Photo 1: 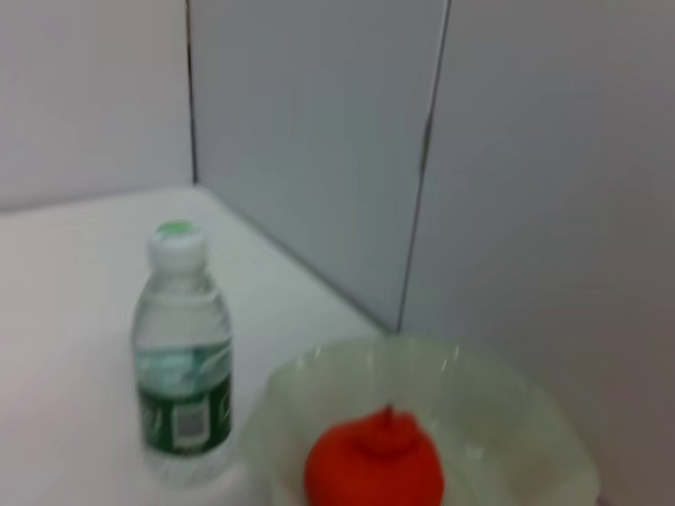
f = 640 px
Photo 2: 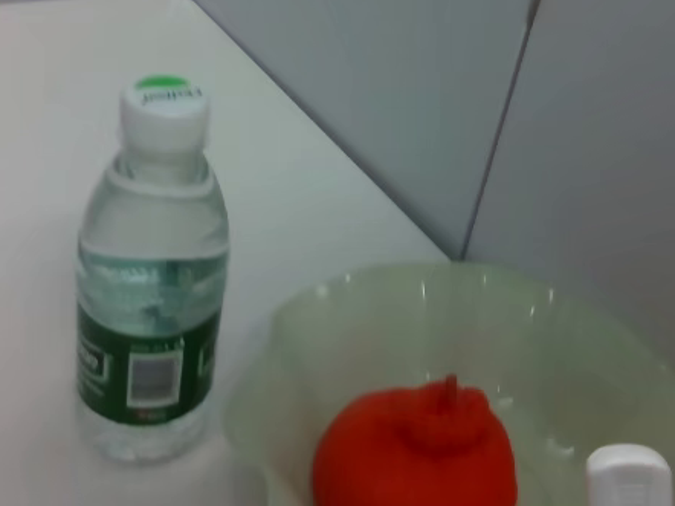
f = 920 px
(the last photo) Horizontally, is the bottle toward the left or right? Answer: left
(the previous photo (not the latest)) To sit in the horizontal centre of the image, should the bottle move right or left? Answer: right
